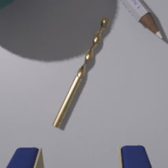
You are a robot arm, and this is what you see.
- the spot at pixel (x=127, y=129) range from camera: 14 centimetres.
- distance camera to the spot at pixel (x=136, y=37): 14 centimetres.
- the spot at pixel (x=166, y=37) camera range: 14 centimetres.
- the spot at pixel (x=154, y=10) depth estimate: 14 centimetres.
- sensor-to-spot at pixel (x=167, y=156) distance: 13 centimetres.
